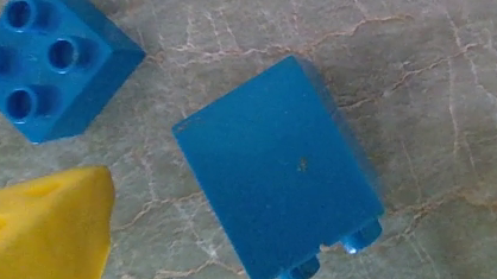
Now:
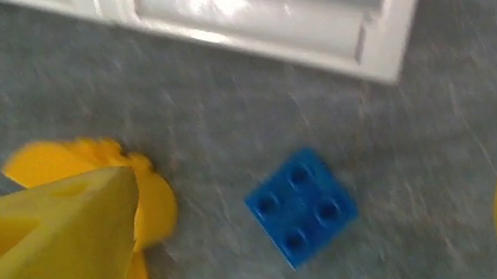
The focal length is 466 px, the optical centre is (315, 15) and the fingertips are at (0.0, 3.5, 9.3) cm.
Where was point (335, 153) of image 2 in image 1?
out of view
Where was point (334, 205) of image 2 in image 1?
[70, 44]
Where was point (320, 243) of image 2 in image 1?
[62, 104]
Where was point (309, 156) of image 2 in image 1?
out of view
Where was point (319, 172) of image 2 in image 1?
[52, 6]
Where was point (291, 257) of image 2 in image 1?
[25, 126]
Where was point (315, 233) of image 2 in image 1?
[53, 89]
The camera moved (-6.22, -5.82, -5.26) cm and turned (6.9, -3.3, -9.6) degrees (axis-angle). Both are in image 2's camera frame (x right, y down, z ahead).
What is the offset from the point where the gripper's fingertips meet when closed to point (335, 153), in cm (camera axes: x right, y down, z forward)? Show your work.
Same point in image 1: out of view, so can't triangulate
Depth by eye ~ 19.6 cm
Right of the camera = (x - centre x) * depth / focal length = (335 - 315) * 19.6 / 466 = 0.8 cm
Down from the camera = (y - centre y) * depth / focal length = (153 - 15) * 19.6 / 466 = 5.8 cm
From the fingertips = (right, down, depth) - fingertips = (0.8, 5.8, 19.6) - (0.0, 3.5, 9.3) = (0.8, 2.3, 10.3) cm
Between the fingers? no
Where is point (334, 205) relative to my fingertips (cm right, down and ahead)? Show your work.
Same point in image 1: (70, 44)
Lens distortion: small
With the camera's turn undone = (70, 44) rotated by (-6.9, 3.3, 9.6) degrees = (95, 61)
Shift in x = 95 - 334 = -239 px
Pixels from centre = 95 - 315 = -220 px
Depth = (focal length * move right - pixels from centre * move ahead) / shift = (466 * (-6.22) - (-220) * (-5.26)) / (-239) = (-2898.52 - 1157.2) / (-239) = -4055.72 / (-239) = 17.0 cm
Right of the camera = (x - centre x) * depth / focal length = (334 - 315) * 17.0 / 466 = 0.7 cm
Down from the camera = (y - centre y) * depth / focal length = (205 - 15) * 17.0 / 466 = 6.9 cm
From the fingertips = (right, down, depth) - fingertips = (0.7, 6.9, 17.0) - (0.0, 3.5, 9.3) = (0.7, 3.4, 7.7) cm
Between the fingers? no
